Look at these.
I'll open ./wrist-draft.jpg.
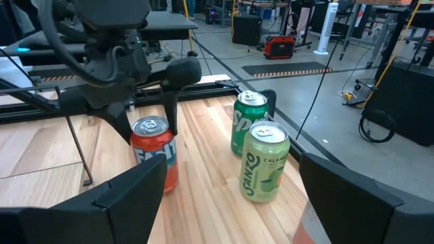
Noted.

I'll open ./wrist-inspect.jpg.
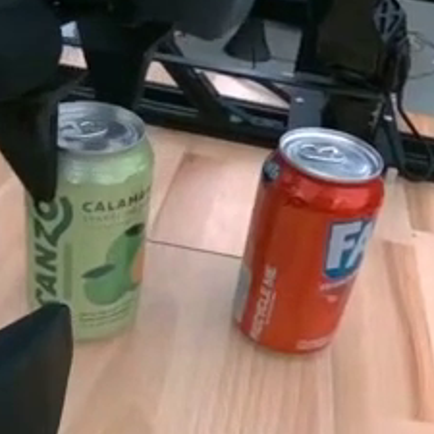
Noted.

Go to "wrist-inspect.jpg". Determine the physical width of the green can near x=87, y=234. 58mm.
